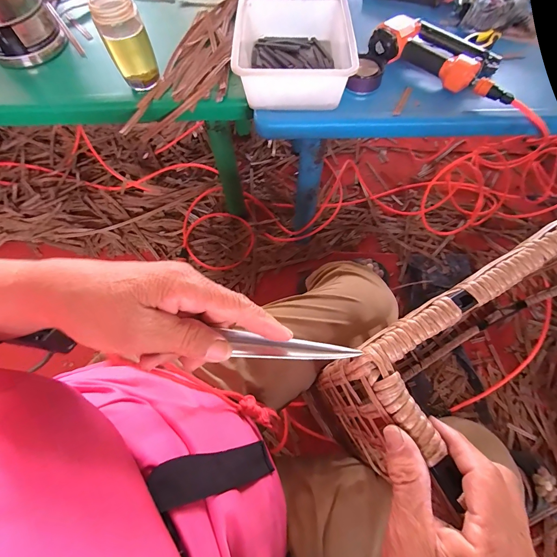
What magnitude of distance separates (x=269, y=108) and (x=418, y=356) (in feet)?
2.417

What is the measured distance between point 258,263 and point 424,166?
749 millimetres

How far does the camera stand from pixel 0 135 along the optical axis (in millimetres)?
1202

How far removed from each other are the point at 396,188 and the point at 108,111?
0.921 meters

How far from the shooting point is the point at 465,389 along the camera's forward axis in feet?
2.729

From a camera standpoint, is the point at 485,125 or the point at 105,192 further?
the point at 105,192

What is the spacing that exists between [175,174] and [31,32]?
549 millimetres

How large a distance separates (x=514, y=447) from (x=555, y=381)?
0.224 metres

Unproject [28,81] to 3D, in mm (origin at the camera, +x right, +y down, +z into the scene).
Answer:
(-525, -414, 650)

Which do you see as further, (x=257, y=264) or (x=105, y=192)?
(x=105, y=192)

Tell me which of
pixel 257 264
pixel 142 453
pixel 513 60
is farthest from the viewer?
pixel 257 264

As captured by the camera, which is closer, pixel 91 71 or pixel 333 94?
pixel 333 94

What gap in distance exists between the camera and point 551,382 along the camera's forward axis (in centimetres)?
82.7

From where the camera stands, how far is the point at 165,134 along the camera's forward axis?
1.164 m

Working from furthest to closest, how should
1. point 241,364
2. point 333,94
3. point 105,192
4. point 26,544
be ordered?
point 105,192, point 333,94, point 241,364, point 26,544

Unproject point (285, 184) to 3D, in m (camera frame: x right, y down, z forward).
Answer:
(0.027, -0.355, 1.149)

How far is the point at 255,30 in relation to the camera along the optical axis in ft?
2.124

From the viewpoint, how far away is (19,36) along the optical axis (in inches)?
24.14

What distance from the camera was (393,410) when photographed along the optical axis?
0.692ft

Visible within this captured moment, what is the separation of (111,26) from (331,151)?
843mm

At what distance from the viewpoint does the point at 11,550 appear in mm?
142

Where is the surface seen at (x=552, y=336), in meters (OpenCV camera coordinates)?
(0.810, 0.170, 0.883)

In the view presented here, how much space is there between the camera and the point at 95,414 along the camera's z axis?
21.4 cm
